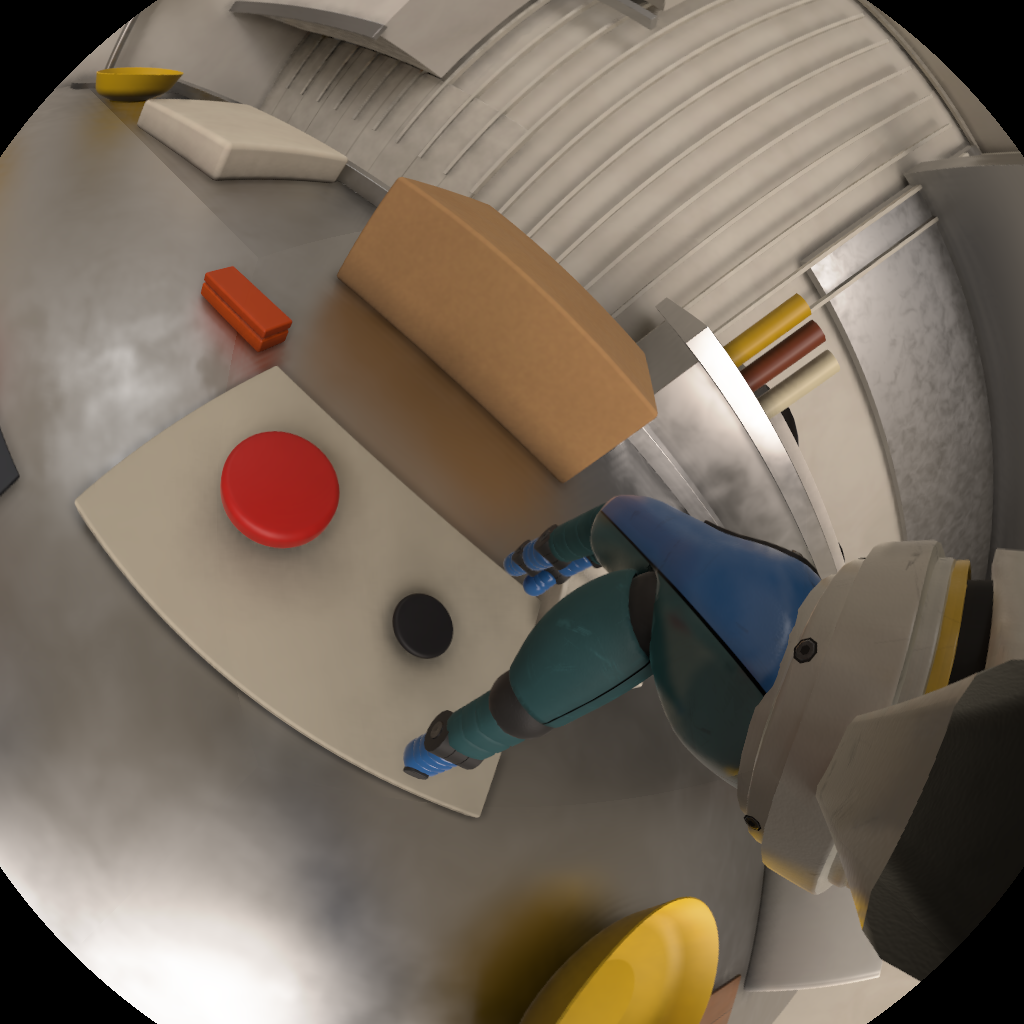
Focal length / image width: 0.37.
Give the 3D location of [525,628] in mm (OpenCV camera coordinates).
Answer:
(9, 79, 248)

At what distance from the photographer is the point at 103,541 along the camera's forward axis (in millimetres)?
94

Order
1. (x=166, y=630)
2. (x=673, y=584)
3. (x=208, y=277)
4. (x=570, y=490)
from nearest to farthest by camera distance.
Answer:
(x=673, y=584), (x=166, y=630), (x=208, y=277), (x=570, y=490)

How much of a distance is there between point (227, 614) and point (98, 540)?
7.8 centimetres

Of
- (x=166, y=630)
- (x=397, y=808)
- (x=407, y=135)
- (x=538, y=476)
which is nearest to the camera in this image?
(x=166, y=630)

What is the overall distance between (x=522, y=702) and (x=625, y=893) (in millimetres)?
284

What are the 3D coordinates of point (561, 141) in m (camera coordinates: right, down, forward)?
(0.165, -1.238, 0.810)

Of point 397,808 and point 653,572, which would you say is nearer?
point 653,572

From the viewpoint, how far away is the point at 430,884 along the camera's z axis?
12.3 centimetres

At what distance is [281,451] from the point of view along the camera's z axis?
0.506ft

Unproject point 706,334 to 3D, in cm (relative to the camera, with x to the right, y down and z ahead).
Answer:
(30.8, -28.1, 49.4)

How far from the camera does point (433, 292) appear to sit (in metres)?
0.306

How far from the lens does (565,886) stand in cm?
16.1

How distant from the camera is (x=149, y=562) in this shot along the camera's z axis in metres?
0.110

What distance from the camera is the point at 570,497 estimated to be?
40.2cm

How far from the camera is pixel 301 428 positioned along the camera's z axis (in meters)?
0.201

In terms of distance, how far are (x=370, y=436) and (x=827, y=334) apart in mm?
1545

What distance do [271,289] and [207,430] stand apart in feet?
0.604

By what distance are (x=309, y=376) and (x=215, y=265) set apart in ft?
0.550

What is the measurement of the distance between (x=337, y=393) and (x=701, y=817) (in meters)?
0.547

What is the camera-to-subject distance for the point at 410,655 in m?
0.183

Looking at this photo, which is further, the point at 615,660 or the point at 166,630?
the point at 166,630

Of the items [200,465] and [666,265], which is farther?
[666,265]
